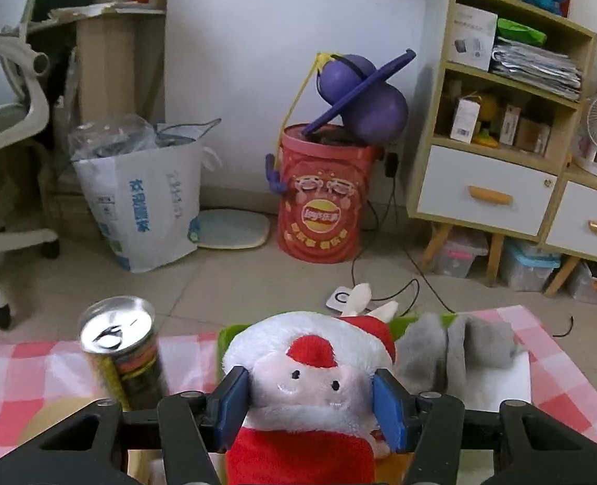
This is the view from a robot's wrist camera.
Prompt: Of point (x=586, y=81) and the drink can seen at (x=122, y=347), which one is farther from the camera? Answer in JSON.
Response: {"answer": "point (x=586, y=81)"}

Prompt: Depth of point (x=62, y=83) from the viewer, in mm? Answer in JSON.
Response: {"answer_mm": 873}

Prompt: whats closer to the camera the red bucket seen at (x=325, y=196) or the Santa plush toy seen at (x=308, y=373)
Answer in JSON.
Response: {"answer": "Santa plush toy"}

Prompt: Could you figure out which of point (x=280, y=247) and the pink checked tablecloth seen at (x=563, y=379) is farther away? Answer in JSON.
Response: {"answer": "point (x=280, y=247)"}

Prompt: How far off is point (x=298, y=217) from whoever took this picture, in mm? Answer in JSON.
Response: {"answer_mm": 1063}

Prompt: What's the depth to point (x=459, y=444), in mm? Answer in JSON.
Response: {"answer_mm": 69}

Prompt: How far away from the viewer does point (x=130, y=149) sit, in mm? Answer in JSON.
Response: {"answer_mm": 934}

